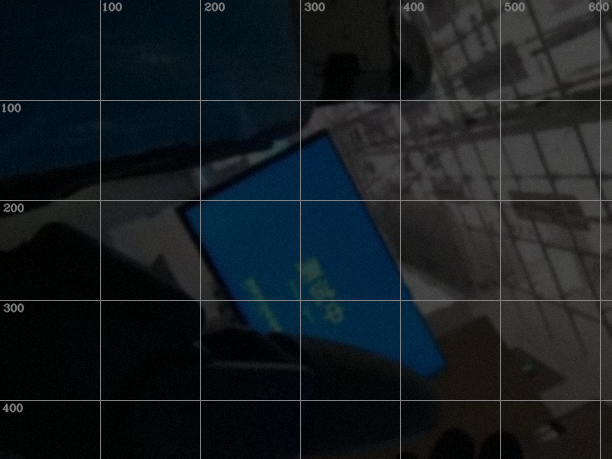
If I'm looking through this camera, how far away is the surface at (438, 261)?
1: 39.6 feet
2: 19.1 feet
2: 19.1 feet
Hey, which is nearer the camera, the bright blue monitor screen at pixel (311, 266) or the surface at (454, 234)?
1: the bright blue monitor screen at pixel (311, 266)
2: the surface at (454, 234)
1: the bright blue monitor screen at pixel (311, 266)
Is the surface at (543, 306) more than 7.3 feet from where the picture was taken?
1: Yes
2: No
1: Yes
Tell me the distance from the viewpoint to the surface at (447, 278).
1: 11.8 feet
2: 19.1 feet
2: 19.1 feet
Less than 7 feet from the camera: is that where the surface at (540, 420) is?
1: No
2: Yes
1: No
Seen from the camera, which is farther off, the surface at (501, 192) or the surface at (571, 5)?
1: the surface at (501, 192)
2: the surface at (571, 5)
1: the surface at (501, 192)
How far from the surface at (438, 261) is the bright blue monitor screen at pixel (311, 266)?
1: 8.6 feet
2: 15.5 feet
2: 15.5 feet
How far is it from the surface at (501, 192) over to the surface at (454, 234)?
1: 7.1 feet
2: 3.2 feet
2: 3.2 feet
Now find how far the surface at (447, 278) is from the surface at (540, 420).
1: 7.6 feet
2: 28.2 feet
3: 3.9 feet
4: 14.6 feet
1: 7.6 feet
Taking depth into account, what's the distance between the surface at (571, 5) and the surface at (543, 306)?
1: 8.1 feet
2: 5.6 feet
1: 8.1 feet
